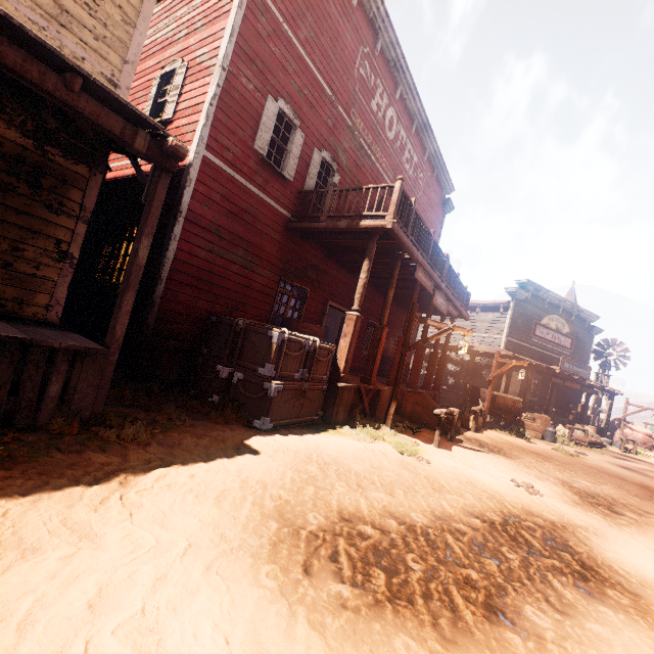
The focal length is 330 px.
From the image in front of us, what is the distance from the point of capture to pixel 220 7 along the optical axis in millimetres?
7285

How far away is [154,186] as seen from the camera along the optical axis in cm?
435

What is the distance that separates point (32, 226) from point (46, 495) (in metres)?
4.10

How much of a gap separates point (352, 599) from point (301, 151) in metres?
9.76

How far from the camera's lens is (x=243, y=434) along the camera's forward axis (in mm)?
5262

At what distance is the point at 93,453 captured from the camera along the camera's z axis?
3447 mm

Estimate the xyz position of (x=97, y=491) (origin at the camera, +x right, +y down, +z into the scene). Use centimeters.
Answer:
(-198, 142, 283)

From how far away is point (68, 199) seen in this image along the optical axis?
200 inches

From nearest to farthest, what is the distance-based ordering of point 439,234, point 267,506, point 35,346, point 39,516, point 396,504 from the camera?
point 39,516
point 267,506
point 35,346
point 396,504
point 439,234

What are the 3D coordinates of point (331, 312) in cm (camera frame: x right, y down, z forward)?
(33, -106, 2342)

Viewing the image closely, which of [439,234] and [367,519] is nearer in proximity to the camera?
[367,519]

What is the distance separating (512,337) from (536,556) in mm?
19450

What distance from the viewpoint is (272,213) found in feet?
28.5

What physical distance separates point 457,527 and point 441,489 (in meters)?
1.21

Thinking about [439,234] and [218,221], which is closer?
[218,221]

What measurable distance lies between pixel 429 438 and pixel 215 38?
1078cm

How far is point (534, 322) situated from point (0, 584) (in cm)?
2524

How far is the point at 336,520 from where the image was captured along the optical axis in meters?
3.35

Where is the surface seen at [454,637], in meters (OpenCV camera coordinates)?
(0.87, 2.13, 2.24)

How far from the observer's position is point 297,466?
455cm

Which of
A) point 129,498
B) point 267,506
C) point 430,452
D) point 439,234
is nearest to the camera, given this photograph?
point 129,498

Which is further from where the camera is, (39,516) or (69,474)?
(69,474)

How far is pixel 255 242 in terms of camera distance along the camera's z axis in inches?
331
